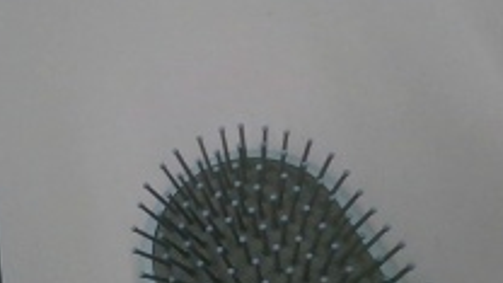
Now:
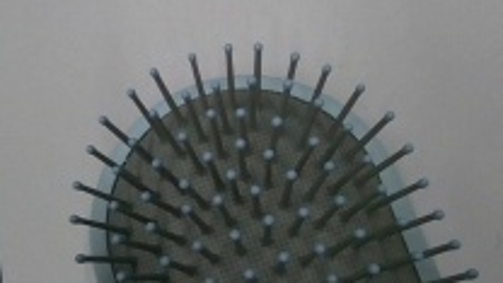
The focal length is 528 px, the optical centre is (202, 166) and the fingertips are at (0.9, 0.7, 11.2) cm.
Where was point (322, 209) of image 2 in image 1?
[310, 242]
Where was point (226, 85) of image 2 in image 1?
[227, 149]
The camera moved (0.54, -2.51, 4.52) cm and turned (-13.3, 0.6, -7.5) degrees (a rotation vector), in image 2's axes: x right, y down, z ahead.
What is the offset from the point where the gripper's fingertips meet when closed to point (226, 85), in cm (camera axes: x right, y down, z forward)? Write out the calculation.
Match in image 1: (227, 149)
Lens distortion: small
Without the rotation = (227, 149) rotated by (13.3, -0.6, 7.5) degrees = (233, 27)
Disparity in y = 27 - 85 = -58 px
Pixels from centre = 27 - 166 = -139 px
Depth = (focal length · move down - pixels from centre · move ahead) / disparity = (528 · (-2.51) - (-139) · 4.52) / (-58) = (-1325.28 - (-628.28)) / (-58) = -697 / (-58) = 12.0 cm
Right of the camera = (x - centre x) · depth / focal length = (226 - 202) · 12.0 / 528 = 0.5 cm
Down from the camera = (y - centre y) · depth / focal length = (85 - 166) · 12.0 / 528 = -1.8 cm
From the fingertips = (right, down, depth) - fingertips = (0.5, -1.8, 12.0) - (0.9, 0.7, 11.2) = (-0.4, -2.5, 0.8) cm
Between the fingers? no
